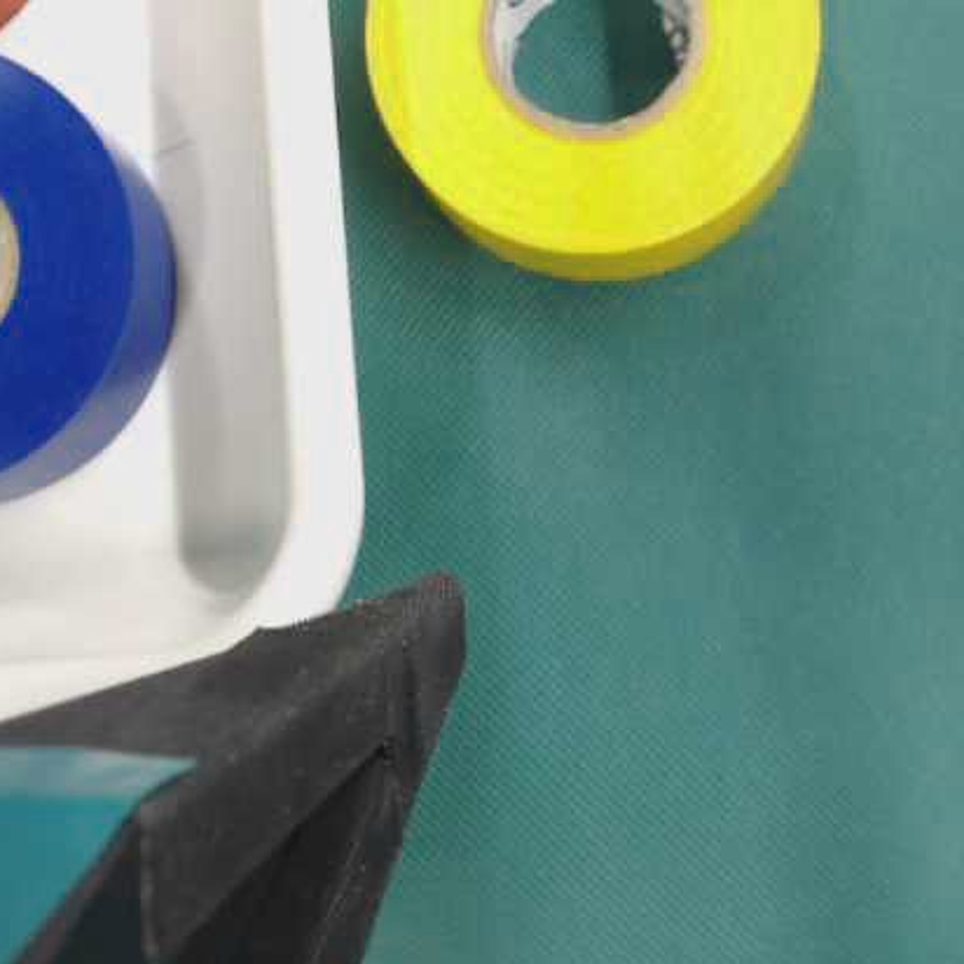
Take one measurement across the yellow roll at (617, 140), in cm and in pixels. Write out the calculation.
Actual size ≈ 6.5 cm
Opposite edges: (391, 140), (799, 140)
Apparent size = 799 − 391 = 408 px
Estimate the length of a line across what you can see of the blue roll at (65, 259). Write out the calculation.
Actual size ≈ 6.0 cm
Opposite edges: (65, 97), (65, 476)
Apparent size = 476 − 97 = 379 px
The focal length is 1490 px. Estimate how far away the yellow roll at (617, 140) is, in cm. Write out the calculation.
Distance from the camera = focal length × actual size / apparent size = 1490 × 6.5 / 408 = 23.7 cm
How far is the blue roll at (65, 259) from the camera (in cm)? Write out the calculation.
Distance from the camera = focal length × actual size / apparent size = 1490 × 6.0 / 379 = 23.6 cm
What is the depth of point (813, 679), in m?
0.249
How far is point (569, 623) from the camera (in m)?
0.251
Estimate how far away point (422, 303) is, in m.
0.256
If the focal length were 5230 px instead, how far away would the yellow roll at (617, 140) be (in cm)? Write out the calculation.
Distance from the camera = focal length × actual size / apparent size = 5230 × 6.5 / 408 = 83.3 cm
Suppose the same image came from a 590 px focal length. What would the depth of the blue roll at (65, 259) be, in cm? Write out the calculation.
Distance from the camera = focal length × actual size / apparent size = 590 × 6.0 / 379 = 9.3 cm
